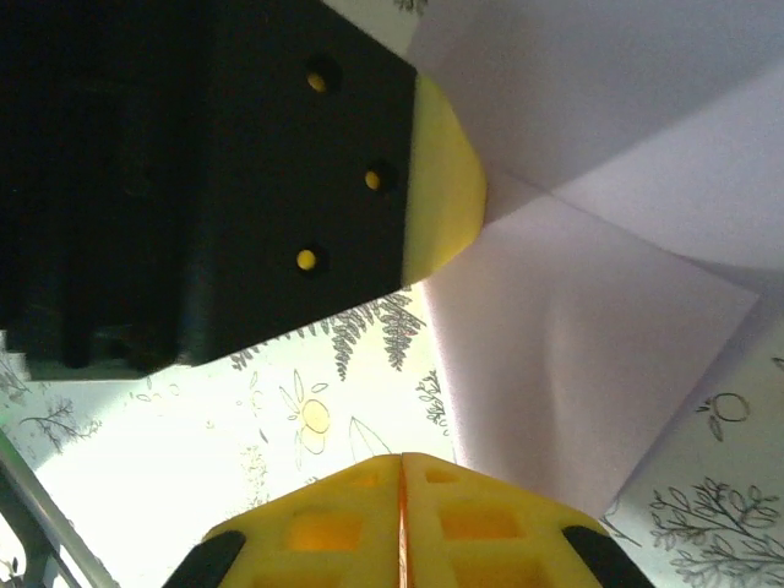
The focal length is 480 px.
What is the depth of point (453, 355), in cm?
12.1
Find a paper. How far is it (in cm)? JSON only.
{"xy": [576, 331], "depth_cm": 10.5}
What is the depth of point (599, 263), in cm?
10.1
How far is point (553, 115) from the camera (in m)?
0.103
